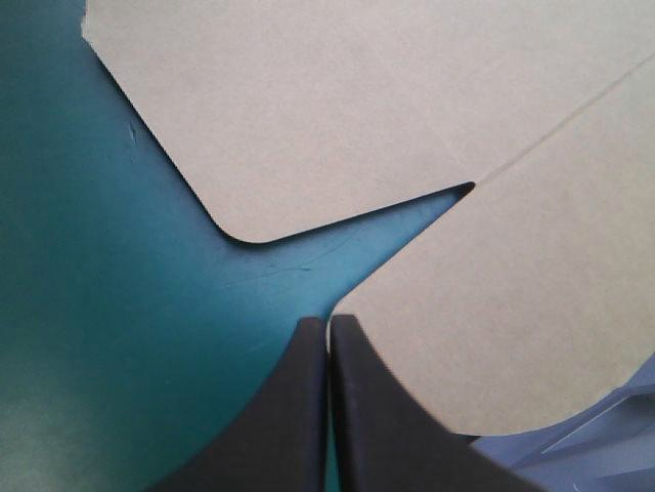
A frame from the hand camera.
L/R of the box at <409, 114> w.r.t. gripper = Right.
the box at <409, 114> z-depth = 8.8 in.
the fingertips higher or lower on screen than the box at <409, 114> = Lower.
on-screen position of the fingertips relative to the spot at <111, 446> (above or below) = Above.
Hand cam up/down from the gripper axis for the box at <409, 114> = Up.
